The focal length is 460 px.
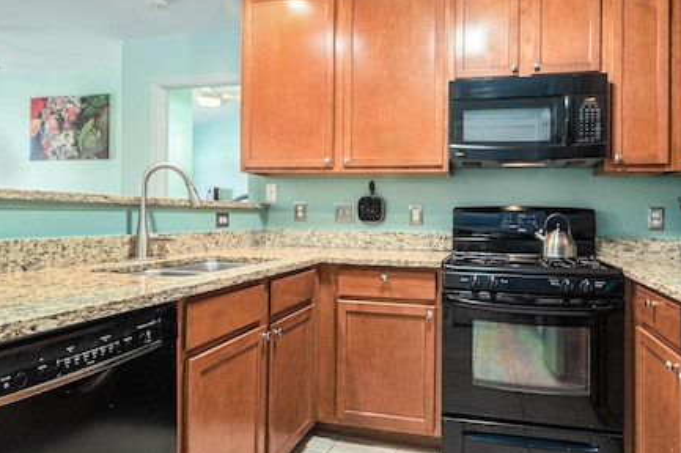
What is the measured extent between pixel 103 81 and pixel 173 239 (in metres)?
3.10

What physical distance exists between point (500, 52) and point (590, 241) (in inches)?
41.4

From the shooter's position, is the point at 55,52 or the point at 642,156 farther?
the point at 55,52

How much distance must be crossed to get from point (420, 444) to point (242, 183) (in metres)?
5.14

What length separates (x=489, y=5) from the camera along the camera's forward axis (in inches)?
85.6

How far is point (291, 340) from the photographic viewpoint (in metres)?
1.91

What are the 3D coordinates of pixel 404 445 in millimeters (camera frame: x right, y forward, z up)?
(310, 2139, -1035)

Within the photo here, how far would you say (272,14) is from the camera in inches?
98.3

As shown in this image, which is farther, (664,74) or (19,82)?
(19,82)

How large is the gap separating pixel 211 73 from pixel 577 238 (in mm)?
2560

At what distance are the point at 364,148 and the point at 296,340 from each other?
1.03m

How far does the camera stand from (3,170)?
15.4 ft

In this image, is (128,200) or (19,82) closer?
(128,200)

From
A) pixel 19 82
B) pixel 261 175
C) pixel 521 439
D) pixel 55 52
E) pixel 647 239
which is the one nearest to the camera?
pixel 521 439

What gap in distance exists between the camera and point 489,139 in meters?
2.12

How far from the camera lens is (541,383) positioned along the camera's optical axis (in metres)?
1.82

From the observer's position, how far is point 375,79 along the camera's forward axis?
2.35 m

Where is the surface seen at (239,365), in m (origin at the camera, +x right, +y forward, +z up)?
(-0.33, 1.54, -0.46)

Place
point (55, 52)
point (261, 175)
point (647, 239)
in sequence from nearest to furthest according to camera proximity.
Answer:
1. point (647, 239)
2. point (261, 175)
3. point (55, 52)

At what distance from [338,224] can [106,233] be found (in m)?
1.28

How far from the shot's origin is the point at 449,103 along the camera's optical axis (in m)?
2.19

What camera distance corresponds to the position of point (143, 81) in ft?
11.1

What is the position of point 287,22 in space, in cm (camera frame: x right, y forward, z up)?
(-28, 248, 109)
